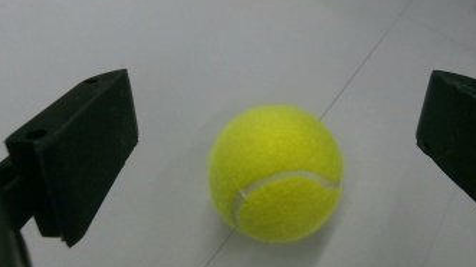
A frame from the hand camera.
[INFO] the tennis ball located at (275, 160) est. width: 0.059 meters.
